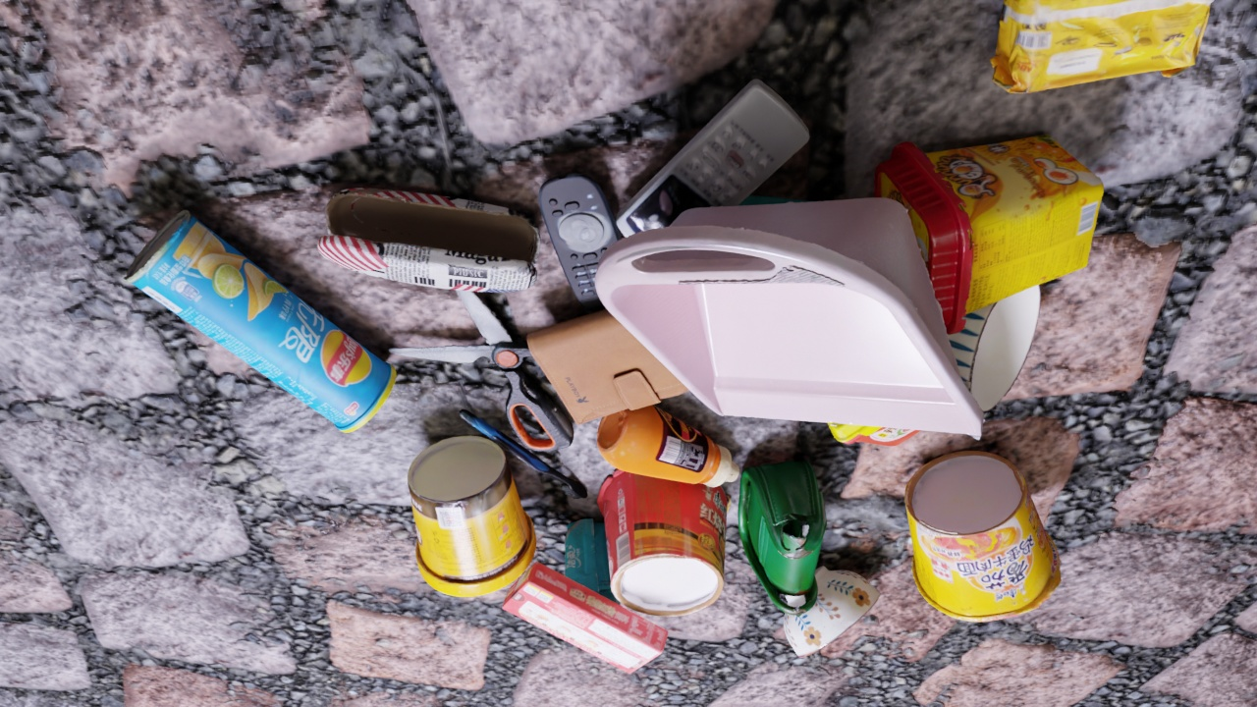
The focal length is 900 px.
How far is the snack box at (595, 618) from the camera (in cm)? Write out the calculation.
Endpoints: (517, 584), (658, 656)
Real size ≈ 15.7 cm
Size in the image = √((658 − 517)² + (656 − 584)²) = 158 px
Distance from the camera = focal length × real size ÷ size in the image = 900 × 15.7 ÷ 158 = 89.4 cm
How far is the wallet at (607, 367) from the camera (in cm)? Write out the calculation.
Endpoints: (527, 336), (687, 390)
Real size ≈ 14.1 cm
Size in the image = √((687 − 527)² + (390 − 336)²) = 169 px
Distance from the camera = focal length × real size ÷ size in the image = 900 × 14.1 ÷ 169 = 75.1 cm
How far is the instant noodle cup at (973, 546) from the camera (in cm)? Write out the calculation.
Endpoints: (982, 451), (982, 621)
Real size ≈ 16.3 cm
Size in the image = 621 − 451 = 170 px
Distance from the camera = focal length × real size ÷ size in the image = 900 × 16.3 ÷ 170 = 86.3 cm
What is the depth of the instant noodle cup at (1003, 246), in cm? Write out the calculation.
Endpoints: (927, 269), (1100, 179)
Real size ≈ 13.8 cm
Size in the image = √((1100 − 927)² + (269 − 179)²) = 195 px
Distance from the camera = focal length × real size ÷ size in the image = 900 × 13.8 ÷ 195 = 63.7 cm
